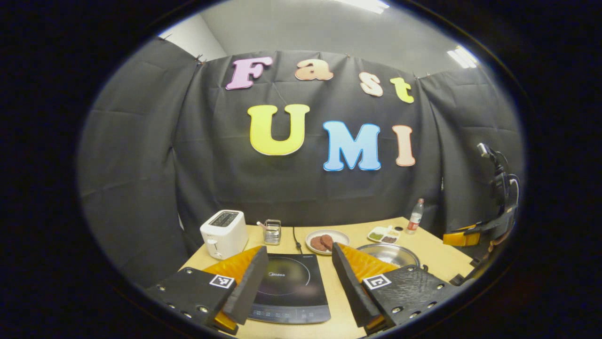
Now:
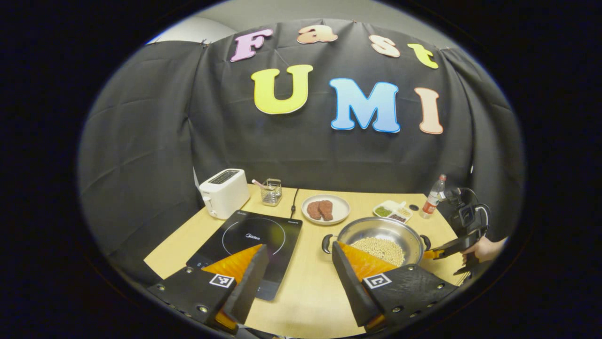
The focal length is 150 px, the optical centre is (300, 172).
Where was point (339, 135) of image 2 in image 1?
[330, 176]
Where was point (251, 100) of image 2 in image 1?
[247, 138]
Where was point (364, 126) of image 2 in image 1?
[351, 167]
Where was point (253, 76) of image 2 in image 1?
[249, 111]
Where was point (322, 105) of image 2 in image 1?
[315, 147]
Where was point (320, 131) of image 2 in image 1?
[313, 172]
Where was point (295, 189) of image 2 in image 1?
[290, 227]
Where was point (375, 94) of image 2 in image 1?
[361, 136]
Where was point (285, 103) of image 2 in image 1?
[282, 145]
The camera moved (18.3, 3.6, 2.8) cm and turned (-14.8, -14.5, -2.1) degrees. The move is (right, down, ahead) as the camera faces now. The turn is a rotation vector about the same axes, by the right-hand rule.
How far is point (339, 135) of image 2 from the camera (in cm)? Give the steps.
In image 1: (330, 176)
Lens distortion: too large to triangulate
Estimated depth ~ 73.1 cm
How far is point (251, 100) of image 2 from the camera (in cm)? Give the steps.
In image 1: (247, 138)
Lens distortion: too large to triangulate
Estimated depth ~ 72.7 cm
